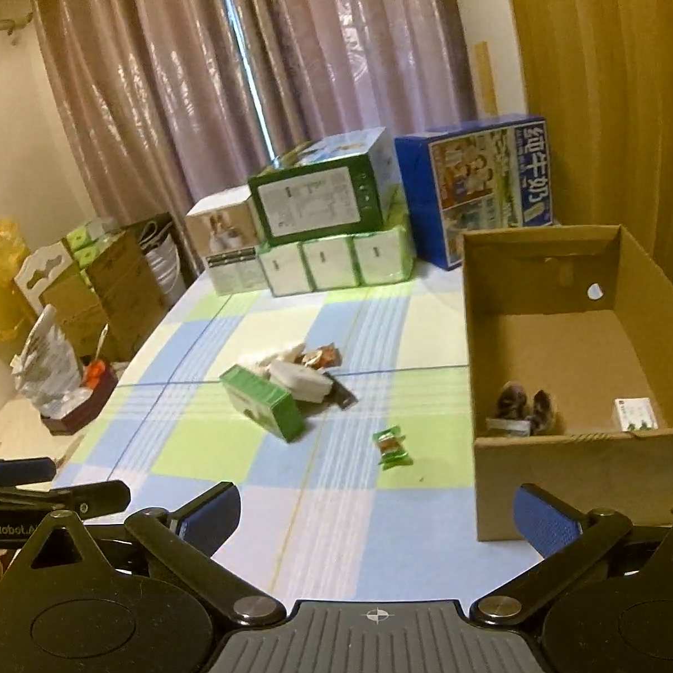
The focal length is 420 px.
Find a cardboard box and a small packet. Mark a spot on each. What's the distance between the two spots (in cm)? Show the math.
Cardboard box: at (475, 174), depth ≈ 59.6 cm
Small packet: at (388, 442), depth ≈ 41.8 cm
Difference in the image plane ≈ 42.1 cm
Depth difference = 59.6 - 41.8 = 17.8 cm
Total distance = √(difference in the image plane² + depth difference²) = √(42.1² + 17.8²) = 45.7 cm
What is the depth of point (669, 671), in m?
0.036
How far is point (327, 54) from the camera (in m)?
1.173
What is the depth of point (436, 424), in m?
0.440
